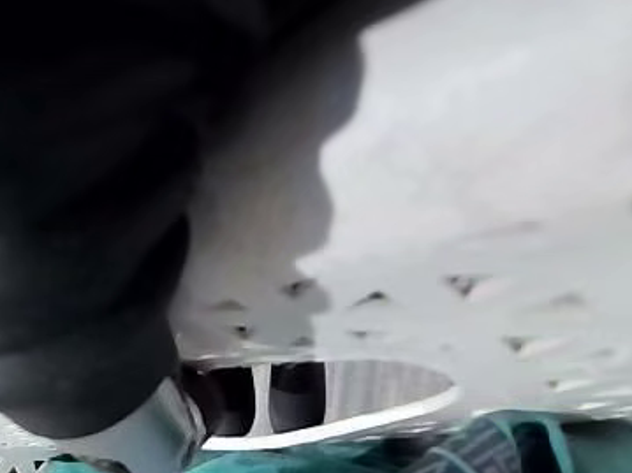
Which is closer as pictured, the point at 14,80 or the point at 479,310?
the point at 14,80

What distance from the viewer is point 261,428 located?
0.144 metres

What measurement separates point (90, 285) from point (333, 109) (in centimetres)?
3.3

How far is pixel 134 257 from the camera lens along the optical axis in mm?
61

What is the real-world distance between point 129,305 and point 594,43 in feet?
0.180

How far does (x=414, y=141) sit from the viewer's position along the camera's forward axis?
59mm

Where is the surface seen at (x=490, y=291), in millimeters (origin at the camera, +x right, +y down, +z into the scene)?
(25, 8, 79)

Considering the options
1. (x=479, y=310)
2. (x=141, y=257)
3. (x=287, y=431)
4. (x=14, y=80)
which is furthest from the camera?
(x=287, y=431)

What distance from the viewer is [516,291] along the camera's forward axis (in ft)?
0.260

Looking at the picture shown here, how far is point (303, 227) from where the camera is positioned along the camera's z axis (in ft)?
0.230

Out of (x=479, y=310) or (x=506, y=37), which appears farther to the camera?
(x=479, y=310)

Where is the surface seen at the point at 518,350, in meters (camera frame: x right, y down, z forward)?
(0.038, 0.022, 0.103)

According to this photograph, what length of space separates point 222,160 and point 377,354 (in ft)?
0.181

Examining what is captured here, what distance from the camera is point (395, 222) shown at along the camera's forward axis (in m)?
0.067

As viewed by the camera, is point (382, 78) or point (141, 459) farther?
point (141, 459)

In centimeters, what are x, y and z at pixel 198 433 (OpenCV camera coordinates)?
(-2.5, 4.2, 10.8)

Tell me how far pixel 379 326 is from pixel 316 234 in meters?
0.029

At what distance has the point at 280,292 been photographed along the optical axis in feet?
0.271

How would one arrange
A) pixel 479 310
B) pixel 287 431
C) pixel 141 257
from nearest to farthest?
pixel 141 257 < pixel 479 310 < pixel 287 431

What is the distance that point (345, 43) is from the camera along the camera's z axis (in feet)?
0.184

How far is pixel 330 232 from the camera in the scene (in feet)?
0.229
